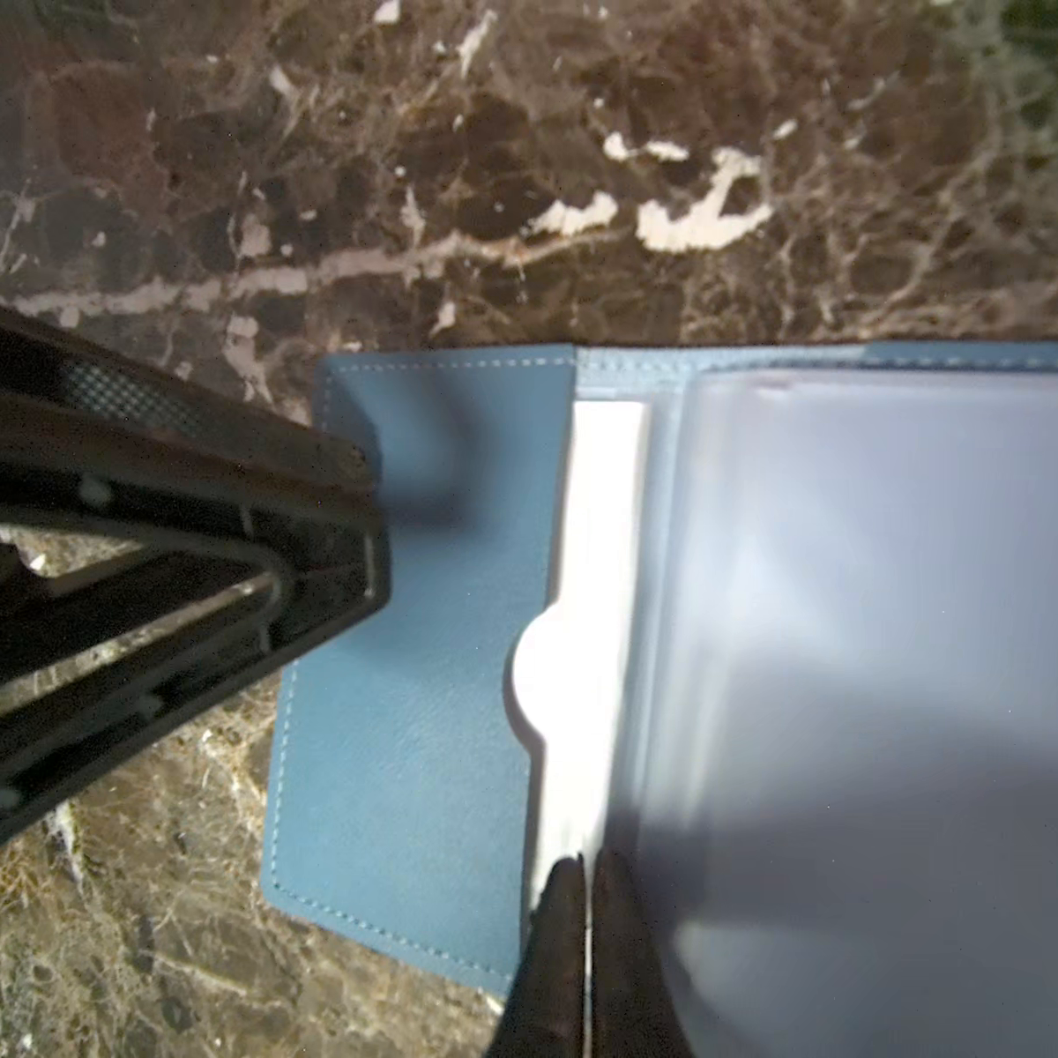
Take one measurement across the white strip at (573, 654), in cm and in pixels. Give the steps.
True size ≈ 2.0 cm
Edges: (516, 646), (627, 662)
Size in pixels = √((627 − 516)² + (662 − 646)²) = 112 px
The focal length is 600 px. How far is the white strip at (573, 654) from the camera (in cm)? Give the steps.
Depth = focal length × true size ÷ size in pixels = 600 × 2.0 ÷ 112 = 10.7 cm
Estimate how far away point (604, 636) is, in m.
0.099
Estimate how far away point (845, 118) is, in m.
0.089
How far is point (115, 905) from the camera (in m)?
0.149
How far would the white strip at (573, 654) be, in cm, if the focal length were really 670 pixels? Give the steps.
Depth = focal length × true size ÷ size in pixels = 670 × 2.0 ÷ 112 = 12.0 cm
